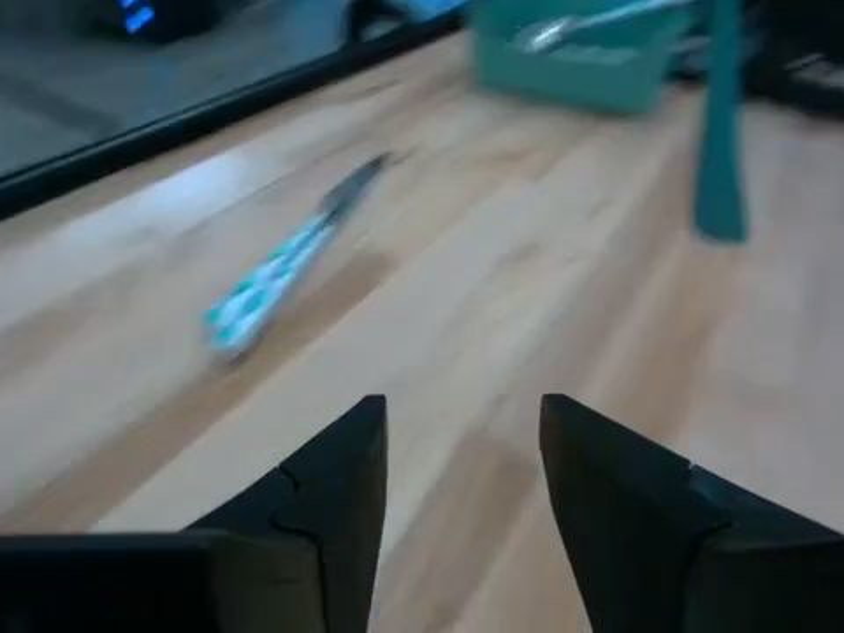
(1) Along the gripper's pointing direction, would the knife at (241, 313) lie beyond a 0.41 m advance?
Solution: no
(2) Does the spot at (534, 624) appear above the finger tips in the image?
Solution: no
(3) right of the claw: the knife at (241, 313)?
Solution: no
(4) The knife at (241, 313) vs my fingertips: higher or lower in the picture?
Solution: higher
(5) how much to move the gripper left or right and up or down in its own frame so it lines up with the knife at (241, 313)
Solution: left by 0.100 m and down by 0.041 m
